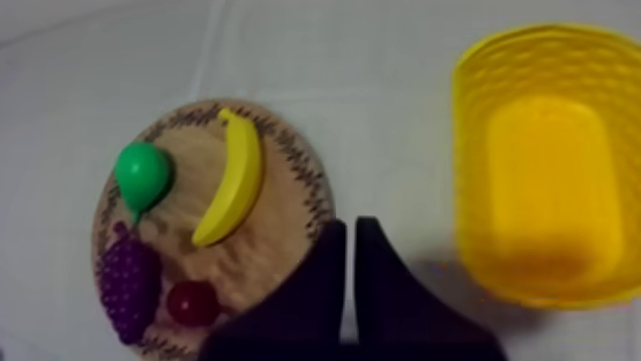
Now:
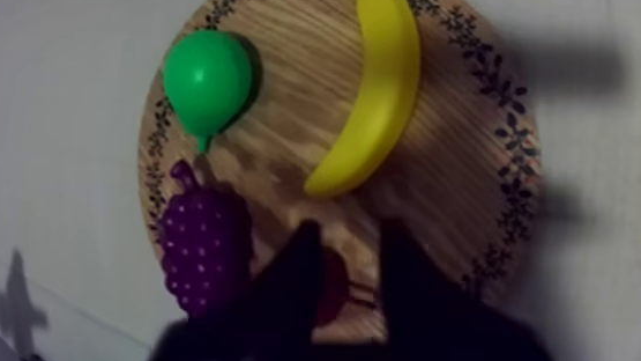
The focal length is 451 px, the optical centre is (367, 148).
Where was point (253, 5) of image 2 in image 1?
[173, 132]
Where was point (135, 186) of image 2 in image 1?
[89, 249]
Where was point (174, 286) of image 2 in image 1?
[106, 300]
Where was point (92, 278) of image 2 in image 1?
[47, 318]
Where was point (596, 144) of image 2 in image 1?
[372, 207]
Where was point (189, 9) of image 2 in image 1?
[135, 133]
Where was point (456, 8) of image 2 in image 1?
[284, 131]
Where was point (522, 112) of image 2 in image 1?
[319, 189]
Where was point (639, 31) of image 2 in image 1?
[403, 134]
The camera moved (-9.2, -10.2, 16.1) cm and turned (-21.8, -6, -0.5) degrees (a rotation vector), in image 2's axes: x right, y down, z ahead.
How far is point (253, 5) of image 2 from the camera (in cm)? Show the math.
Match in image 1: (173, 132)
Lens distortion: too large to triangulate
Depth by eye ≈ 31.1 cm
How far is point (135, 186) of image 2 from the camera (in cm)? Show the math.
Match in image 1: (89, 249)
Lens distortion: too large to triangulate
Depth by eye ≈ 36.1 cm
